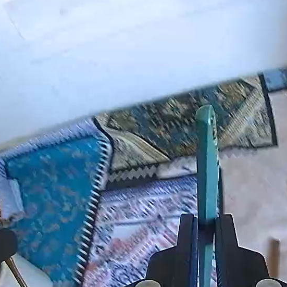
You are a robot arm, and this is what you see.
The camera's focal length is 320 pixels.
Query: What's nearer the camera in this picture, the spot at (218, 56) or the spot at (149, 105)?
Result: Closer: the spot at (218, 56)
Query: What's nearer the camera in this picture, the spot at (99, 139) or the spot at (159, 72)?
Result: Closer: the spot at (159, 72)
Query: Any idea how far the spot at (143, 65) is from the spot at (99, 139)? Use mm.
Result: Roughly 150 mm in a straight line.
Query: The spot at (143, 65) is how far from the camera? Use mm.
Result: 406 mm.
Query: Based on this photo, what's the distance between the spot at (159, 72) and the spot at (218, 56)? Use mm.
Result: Just about 80 mm.
